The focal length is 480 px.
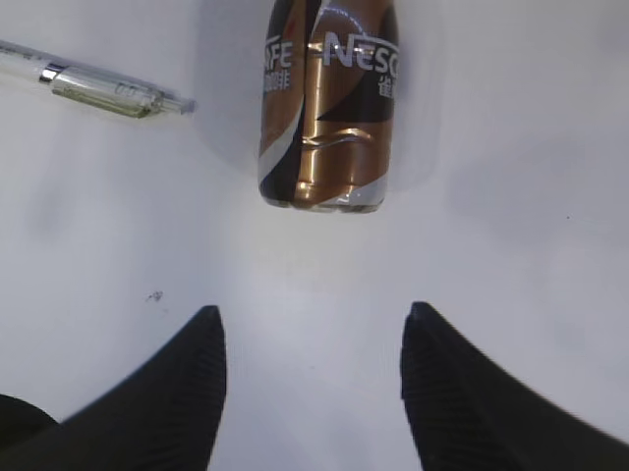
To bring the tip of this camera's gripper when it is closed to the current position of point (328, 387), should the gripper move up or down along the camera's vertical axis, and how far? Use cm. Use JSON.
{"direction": "down", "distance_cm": 7.1}

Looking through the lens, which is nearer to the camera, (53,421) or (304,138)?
(304,138)

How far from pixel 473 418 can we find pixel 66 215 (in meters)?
0.227

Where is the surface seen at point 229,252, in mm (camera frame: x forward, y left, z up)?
(254, 46, -19)

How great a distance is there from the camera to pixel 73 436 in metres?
0.067

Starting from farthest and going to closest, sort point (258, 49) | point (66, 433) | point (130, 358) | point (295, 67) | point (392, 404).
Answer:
point (392, 404), point (130, 358), point (258, 49), point (295, 67), point (66, 433)

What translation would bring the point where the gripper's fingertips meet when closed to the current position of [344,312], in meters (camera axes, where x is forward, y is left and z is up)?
(0.145, -0.017, -0.028)

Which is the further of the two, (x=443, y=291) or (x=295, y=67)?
(x=443, y=291)

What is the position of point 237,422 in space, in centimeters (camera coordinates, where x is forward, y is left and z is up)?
(27.2, 4.4, -11.6)

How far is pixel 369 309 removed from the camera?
26.7cm

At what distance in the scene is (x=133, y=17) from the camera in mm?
229

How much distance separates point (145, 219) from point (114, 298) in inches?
1.80

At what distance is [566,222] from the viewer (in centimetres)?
27.0

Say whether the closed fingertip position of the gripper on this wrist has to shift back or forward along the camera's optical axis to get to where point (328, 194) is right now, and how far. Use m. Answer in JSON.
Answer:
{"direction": "forward", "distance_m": 0.073}

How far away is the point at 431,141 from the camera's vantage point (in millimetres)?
254

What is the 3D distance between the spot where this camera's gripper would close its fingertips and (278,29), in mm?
127

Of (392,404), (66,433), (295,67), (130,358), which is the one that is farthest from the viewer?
(392,404)

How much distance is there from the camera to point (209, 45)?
235mm

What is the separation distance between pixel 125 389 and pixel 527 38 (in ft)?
0.824

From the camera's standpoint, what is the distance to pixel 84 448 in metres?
0.064

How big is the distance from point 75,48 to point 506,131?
0.720 feet

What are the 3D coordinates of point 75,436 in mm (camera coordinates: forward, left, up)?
(67, 33, -30)

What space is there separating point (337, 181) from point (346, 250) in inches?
2.93

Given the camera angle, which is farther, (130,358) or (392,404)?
(392,404)

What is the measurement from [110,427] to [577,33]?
0.908 ft

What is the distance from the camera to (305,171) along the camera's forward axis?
0.634ft

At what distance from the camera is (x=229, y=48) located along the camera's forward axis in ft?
0.775
